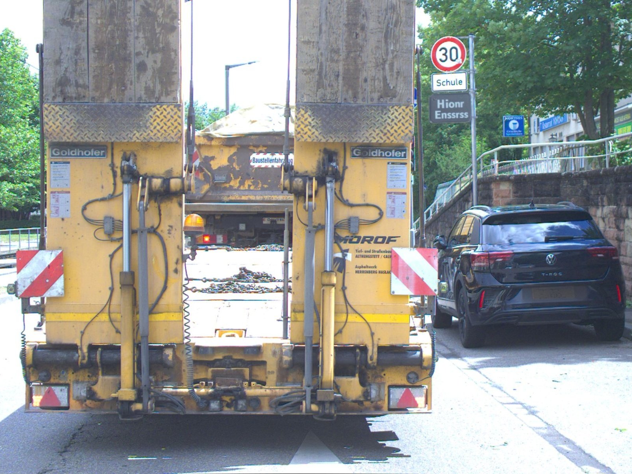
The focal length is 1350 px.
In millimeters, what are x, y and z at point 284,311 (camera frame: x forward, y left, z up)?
(9366, 217, -512)

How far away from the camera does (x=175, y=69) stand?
26.5 feet

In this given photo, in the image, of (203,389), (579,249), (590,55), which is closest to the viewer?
(203,389)

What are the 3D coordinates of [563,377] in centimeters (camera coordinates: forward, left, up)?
(1241, -226, -127)

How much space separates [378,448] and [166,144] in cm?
245

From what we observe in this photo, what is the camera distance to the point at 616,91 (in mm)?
25059

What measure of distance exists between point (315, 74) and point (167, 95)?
898 millimetres

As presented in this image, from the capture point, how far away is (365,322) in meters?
8.28

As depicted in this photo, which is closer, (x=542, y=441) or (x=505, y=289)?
(x=542, y=441)

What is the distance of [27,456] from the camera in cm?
847

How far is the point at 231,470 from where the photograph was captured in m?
8.12

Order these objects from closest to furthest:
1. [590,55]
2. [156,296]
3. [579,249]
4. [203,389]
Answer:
[156,296] < [203,389] < [579,249] < [590,55]

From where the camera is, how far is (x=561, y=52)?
25.0 meters

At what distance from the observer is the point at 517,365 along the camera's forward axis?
13.4 metres

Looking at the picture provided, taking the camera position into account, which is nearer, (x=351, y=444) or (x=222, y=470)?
(x=222, y=470)

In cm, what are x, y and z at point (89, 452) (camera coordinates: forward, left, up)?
(856, 144, -136)

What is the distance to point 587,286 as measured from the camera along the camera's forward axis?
1444cm

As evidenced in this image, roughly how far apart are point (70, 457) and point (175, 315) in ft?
3.74

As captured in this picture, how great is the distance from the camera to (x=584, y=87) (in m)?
25.5

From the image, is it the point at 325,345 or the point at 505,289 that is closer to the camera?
the point at 325,345

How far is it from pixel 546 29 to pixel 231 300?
15340 mm

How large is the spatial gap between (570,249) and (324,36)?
22.7 ft

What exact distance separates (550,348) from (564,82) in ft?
34.7
